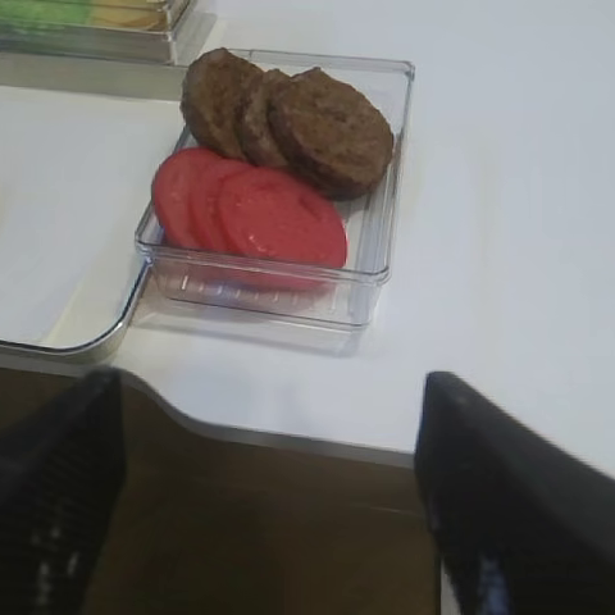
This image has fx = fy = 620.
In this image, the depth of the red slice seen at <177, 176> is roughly 13.7 in.
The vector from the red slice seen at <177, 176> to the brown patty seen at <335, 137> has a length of 4.2 in.
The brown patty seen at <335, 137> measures 3.3 in across.
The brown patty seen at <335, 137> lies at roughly 15.4 in from the camera.
